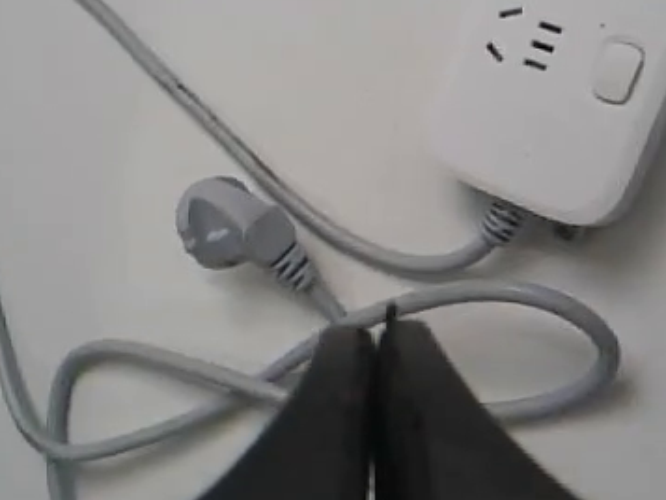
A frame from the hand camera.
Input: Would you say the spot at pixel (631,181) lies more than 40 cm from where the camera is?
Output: No.
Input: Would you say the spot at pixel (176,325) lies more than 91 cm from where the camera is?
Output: No.
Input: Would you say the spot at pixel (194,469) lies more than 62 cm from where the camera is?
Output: No.
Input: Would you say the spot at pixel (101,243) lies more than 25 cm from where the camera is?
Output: Yes.
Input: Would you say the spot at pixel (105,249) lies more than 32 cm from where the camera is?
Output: Yes.
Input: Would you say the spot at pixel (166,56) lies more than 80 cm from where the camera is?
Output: No.
